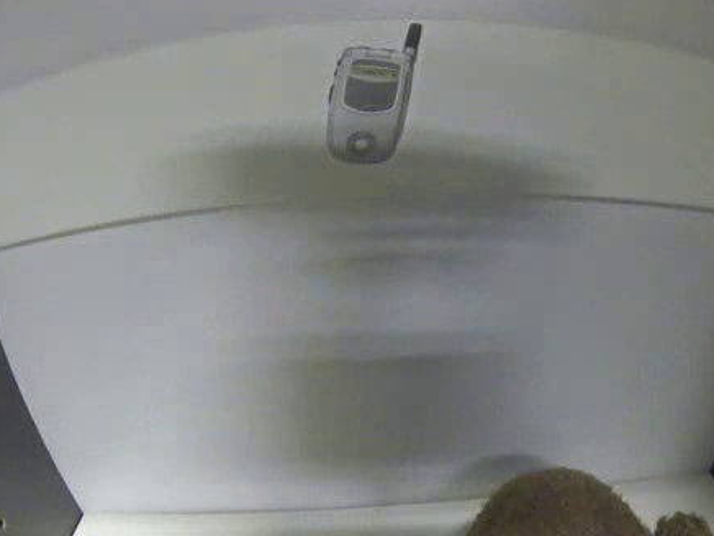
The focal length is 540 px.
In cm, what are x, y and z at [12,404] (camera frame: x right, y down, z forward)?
(-15.6, 5.3, 19.7)

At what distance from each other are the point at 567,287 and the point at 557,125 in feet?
0.219

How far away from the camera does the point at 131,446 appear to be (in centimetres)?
20.8

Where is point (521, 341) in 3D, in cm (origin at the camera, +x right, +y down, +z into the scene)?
(6.0, 3.0, 19.0)

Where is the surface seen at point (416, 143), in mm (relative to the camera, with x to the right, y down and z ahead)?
(17, -47, 169)

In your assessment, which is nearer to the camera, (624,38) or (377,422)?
(624,38)

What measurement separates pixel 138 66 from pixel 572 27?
0.139 m

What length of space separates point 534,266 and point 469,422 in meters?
0.077

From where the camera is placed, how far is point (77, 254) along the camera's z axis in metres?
0.181

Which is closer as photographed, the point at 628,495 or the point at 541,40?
the point at 541,40

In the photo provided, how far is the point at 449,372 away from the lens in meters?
0.194

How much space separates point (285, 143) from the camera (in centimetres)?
16.9

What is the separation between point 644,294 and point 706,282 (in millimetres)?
29

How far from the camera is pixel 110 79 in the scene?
16.2 centimetres

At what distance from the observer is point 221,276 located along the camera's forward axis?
18.3 centimetres

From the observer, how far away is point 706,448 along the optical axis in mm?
209

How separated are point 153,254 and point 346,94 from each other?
88 mm

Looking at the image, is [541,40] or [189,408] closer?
[541,40]

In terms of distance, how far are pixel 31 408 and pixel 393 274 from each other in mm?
172

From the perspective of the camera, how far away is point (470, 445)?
20.5 centimetres

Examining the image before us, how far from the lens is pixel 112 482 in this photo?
21.5 centimetres
